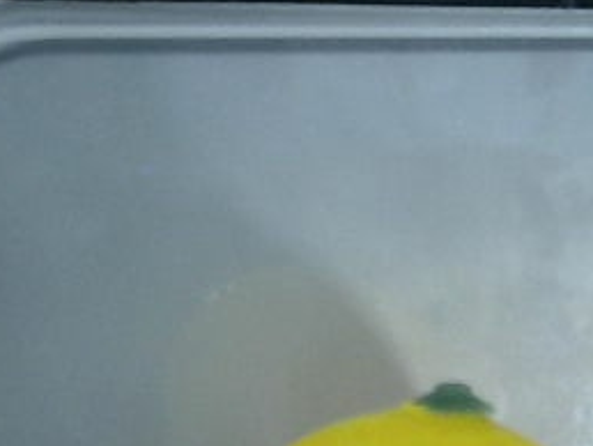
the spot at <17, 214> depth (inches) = 6
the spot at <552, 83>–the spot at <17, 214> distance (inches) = 3
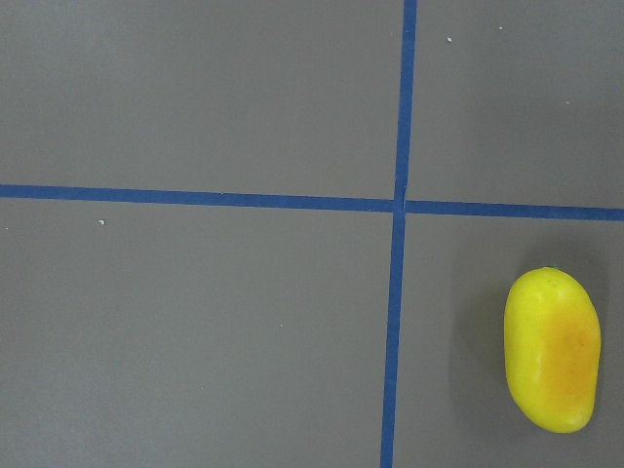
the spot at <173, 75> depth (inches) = 14
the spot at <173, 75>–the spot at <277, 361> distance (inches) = 9
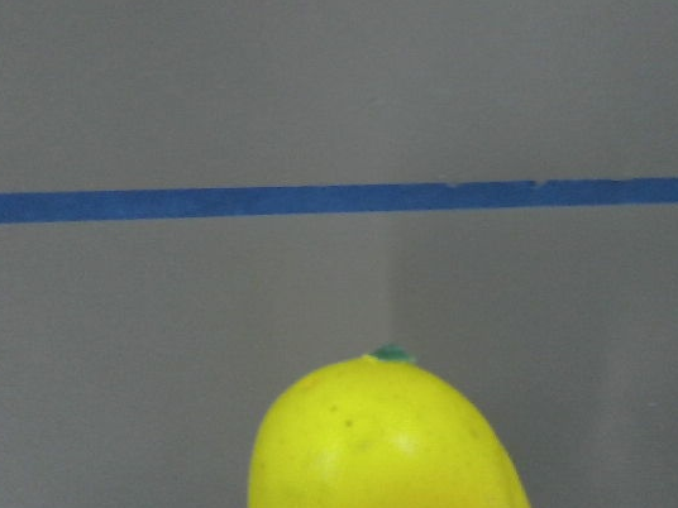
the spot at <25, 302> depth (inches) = 8
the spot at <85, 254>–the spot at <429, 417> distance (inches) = 6
